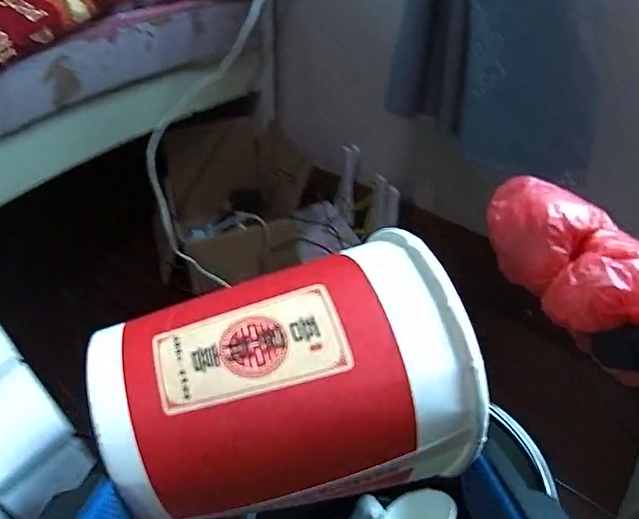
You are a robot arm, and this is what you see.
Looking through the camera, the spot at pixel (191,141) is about 941 mm away.
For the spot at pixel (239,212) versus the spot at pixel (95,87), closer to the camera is the spot at pixel (95,87).
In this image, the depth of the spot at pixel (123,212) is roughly 1067 mm.
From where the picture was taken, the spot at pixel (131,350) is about 96 mm away.
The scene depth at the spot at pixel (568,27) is 444 mm.
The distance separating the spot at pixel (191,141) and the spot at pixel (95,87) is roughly 292 mm.
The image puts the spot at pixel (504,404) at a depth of 656 mm.
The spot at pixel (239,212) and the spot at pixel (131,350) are 888 mm apart.
